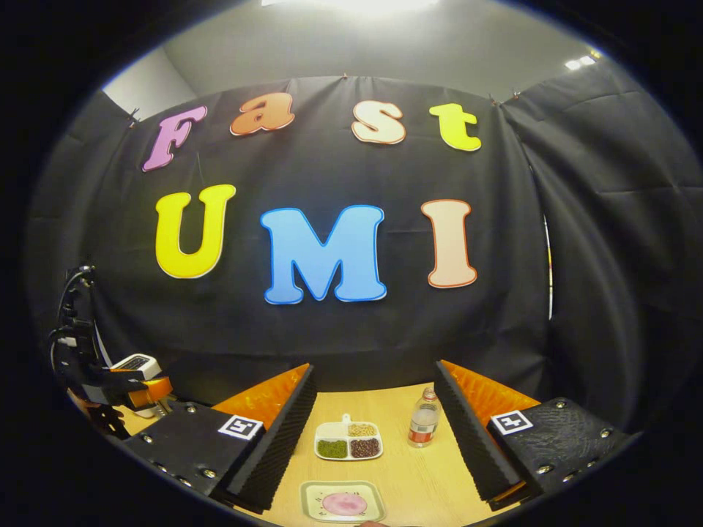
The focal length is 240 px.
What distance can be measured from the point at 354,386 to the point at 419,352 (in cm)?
22.9

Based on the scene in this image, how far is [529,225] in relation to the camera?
57.6cm

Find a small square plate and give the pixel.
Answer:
(343,502)

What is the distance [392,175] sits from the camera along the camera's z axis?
585 mm

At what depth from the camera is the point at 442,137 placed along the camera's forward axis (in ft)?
1.948

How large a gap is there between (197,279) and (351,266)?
43.5 cm

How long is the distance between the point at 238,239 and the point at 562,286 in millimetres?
966

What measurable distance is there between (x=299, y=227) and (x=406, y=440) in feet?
2.140

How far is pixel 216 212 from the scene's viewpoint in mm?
548

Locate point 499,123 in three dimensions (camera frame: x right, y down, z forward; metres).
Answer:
(0.530, -0.602, 0.589)

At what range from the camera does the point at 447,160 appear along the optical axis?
0.594 m

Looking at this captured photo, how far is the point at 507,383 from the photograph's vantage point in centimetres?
58.1

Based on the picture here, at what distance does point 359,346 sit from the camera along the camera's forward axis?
603 mm

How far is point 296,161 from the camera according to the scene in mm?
562

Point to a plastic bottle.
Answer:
(420, 424)

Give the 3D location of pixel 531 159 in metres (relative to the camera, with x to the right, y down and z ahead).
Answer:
(0.609, -0.420, 0.553)
